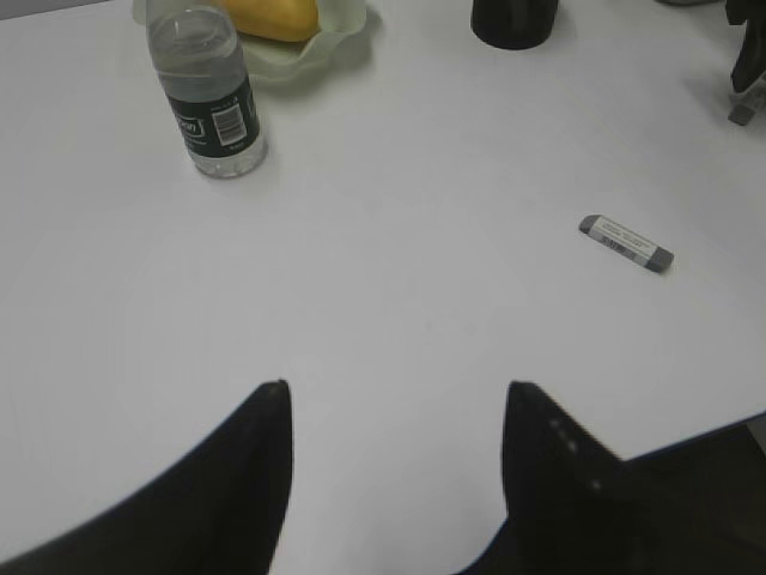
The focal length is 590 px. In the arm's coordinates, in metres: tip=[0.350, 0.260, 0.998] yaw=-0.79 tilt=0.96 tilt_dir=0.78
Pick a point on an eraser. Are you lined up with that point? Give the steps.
Eraser: pixel (607, 232)
Going straight down, the gripper lands at: (386, 571)
Offset right in the image ≈ 0.155 m
Offset up in the image ≈ 0.216 m
Image right, in the arm's axes = (cos(yaw), sin(yaw)) = (cos(-0.79), sin(-0.79)) = (0.704, -0.710)
Image up, in the arm's axes = (-sin(yaw), cos(yaw)) = (0.710, 0.704)
Move = offset right × image right + offset up × image up = 0.155 × (0.704, -0.710) + 0.216 × (0.710, 0.704) = (0.262, 0.042) m
New position = tip + move = (0.350, 0.260) + (0.262, 0.042) = (0.612, 0.302) m
Length of the move = √(0.262² + 0.042²) = 0.265 m
Lined up (within 0.02 m)? 0.265 ≥ 0.02, so no
